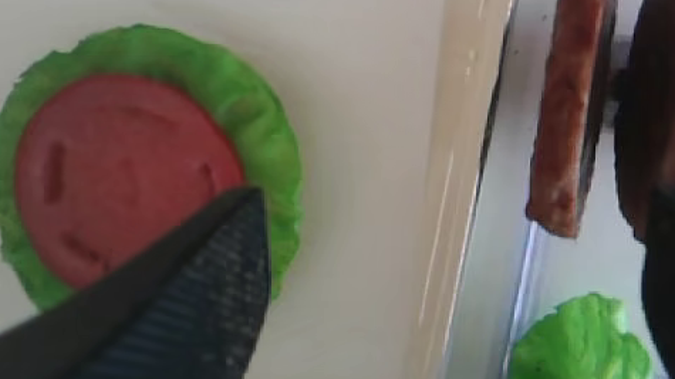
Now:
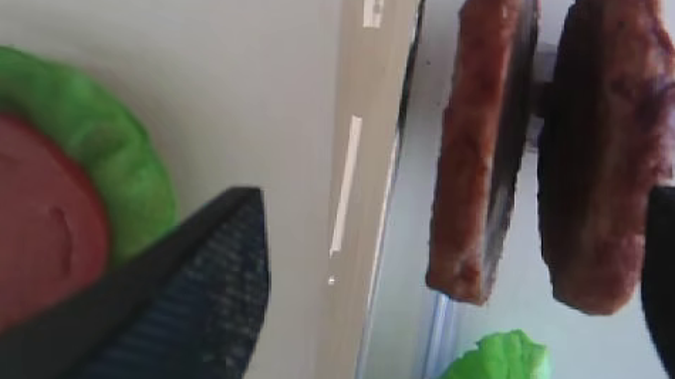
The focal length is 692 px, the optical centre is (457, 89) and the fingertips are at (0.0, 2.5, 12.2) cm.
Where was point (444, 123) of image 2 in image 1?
[547, 73]
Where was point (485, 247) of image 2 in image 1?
[578, 179]
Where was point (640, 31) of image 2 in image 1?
out of view
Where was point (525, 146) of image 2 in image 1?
[602, 126]
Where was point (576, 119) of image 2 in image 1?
[654, 81]
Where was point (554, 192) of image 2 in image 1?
[632, 153]
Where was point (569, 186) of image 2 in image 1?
[647, 139]
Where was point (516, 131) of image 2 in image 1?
[600, 97]
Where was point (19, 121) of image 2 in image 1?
[177, 90]
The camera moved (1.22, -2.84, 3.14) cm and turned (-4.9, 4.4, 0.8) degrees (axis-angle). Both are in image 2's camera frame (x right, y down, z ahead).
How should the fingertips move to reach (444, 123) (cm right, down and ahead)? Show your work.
Match in image 1: (547, 73)
Lens distortion: small
Corrected for the turn = (547, 73) rotated by (4.9, -4.4, -0.8) degrees = (493, 13)
Disparity in y = 13 - 123 = -110 px
Pixels from centre = 13 - 89 = -76 px
Depth = (focal length × move down - pixels from centre × move ahead) / disparity = (692 × (-2.84) - (-76) × 3.14) / (-110) = (-1965.28 - (-238.64)) / (-110) = -1726.64 / (-110) = 15.7 cm
Right of the camera = (x - centre x) × depth / focal length = (444 - 457) × 15.7 / 692 = -0.3 cm
Down from the camera = (y - centre y) × depth / focal length = (123 - 89) × 15.7 / 692 = 0.8 cm
From the fingertips = (right, down, depth) - fingertips = (-0.3, 0.8, 15.7) - (0.0, 2.5, 12.2) = (-0.3, -1.7, 3.5) cm
Is that point where the fingertips would close? no
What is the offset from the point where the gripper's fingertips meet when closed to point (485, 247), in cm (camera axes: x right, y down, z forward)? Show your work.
Match in image 1: (578, 179)
Lens distortion: small
Corrected for the turn = (578, 179) rotated by (4.9, -4.4, -0.8) degrees = (524, 117)
Disparity in y = 117 - 247 = -130 px
Pixels from centre = 117 - 89 = 28 px
Depth = (focal length × move down - pixels from centre × move ahead) / disparity = (692 × (-2.84) - 28 × 3.14) / (-130) = (-1965.28 - 87.92) / (-130) = -2053.2 / (-130) = 15.8 cm
Right of the camera = (x - centre x) × depth / focal length = (485 - 457) × 15.8 / 692 = 0.6 cm
Down from the camera = (y - centre y) × depth / focal length = (247 - 89) × 15.8 / 692 = 3.6 cm
From the fingertips = (right, down, depth) - fingertips = (0.6, 3.6, 15.8) - (0.0, 2.5, 12.2) = (0.6, 1.1, 3.6) cm
Is that point where the fingertips would close? no
